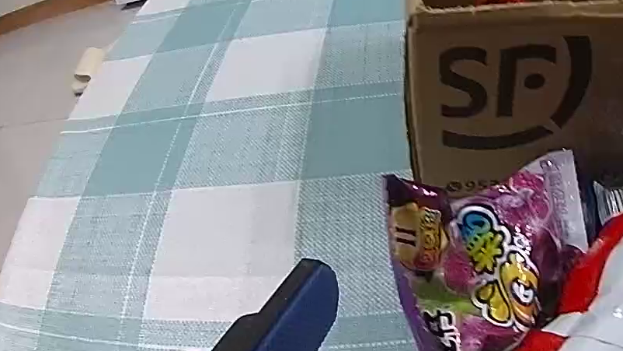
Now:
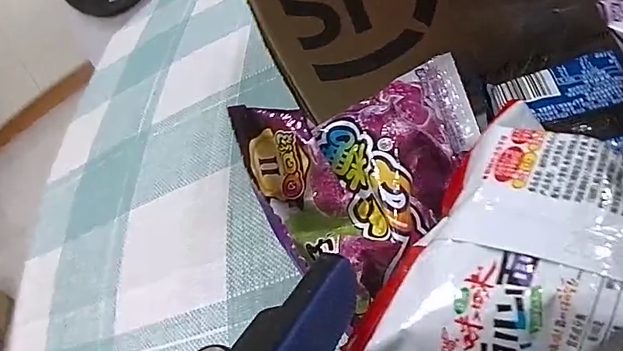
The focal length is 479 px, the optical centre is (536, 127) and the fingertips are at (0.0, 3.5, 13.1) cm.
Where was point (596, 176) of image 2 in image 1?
out of view
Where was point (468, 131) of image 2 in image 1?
[574, 228]
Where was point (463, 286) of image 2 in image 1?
out of view
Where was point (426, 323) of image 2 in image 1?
out of view
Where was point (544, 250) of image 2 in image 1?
out of view
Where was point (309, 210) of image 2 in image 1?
[435, 283]
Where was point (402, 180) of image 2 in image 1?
[531, 276]
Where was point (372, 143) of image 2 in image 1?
[509, 237]
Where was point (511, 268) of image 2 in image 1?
out of view
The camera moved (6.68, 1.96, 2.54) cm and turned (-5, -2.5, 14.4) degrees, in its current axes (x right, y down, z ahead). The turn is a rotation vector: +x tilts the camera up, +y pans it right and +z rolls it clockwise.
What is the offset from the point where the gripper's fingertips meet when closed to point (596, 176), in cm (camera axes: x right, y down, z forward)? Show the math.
Same point in image 1: out of view, so can't triangulate
Estimated depth: about 12.8 cm
Right of the camera = (x - centre x) * depth / focal length = (596 - 536) * 12.8 / 479 = 1.6 cm
Down from the camera = (y - centre y) * depth / focal length = (176 - 127) * 12.8 / 479 = 1.3 cm
From the fingertips = (right, down, depth) - fingertips = (1.6, 1.3, 12.8) - (0.0, 3.5, 13.1) = (1.6, -2.2, -0.3) cm
If I closed now, would that point be between the fingertips? no
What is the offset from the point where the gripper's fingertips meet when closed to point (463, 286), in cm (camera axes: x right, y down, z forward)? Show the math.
Same point in image 1: out of view, so can't triangulate
Estimated depth: about 11.4 cm
Right of the camera: about -1.8 cm
Down from the camera: about 4.0 cm
From the fingertips = (right, down, depth) - fingertips = (-1.8, 4.0, 11.4) - (0.0, 3.5, 13.1) = (-1.8, 0.5, -1.7) cm
If I closed now, would that point be between the fingertips? yes
